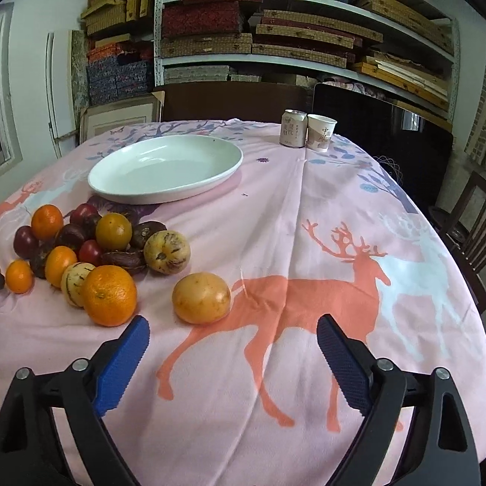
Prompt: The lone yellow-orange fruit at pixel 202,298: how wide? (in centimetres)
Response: Roughly 4.4 cm.

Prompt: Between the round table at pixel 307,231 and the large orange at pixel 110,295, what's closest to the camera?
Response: The large orange.

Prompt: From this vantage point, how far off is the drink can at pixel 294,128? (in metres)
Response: Roughly 0.473 m.

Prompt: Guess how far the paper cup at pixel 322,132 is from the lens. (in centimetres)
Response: Roughly 45.8 cm.

